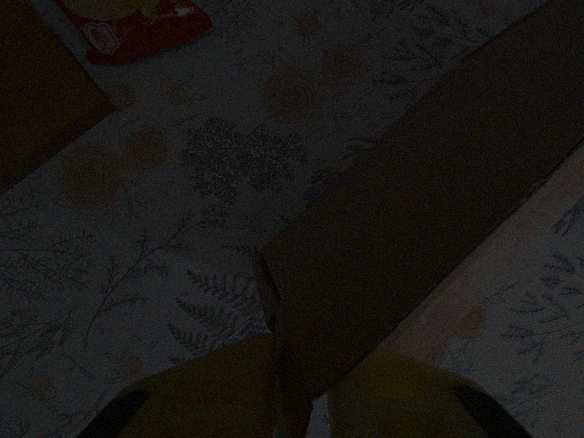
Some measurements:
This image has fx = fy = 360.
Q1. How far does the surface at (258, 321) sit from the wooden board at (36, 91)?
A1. 20.3 cm

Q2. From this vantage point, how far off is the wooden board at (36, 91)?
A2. 21.9 cm

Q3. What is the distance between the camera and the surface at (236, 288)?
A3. 24.0 cm

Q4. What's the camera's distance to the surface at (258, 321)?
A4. 23.9 cm

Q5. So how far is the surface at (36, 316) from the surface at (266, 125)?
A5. 19.8 cm

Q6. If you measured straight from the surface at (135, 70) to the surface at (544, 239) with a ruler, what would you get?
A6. 31.1 cm

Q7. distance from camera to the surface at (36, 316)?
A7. 23.1 cm

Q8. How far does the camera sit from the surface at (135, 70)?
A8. 24.1 cm

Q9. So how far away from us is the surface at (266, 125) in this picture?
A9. 24.6 cm

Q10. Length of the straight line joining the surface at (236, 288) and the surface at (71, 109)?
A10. 15.4 cm

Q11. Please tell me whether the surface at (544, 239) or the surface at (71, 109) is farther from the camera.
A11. the surface at (544, 239)

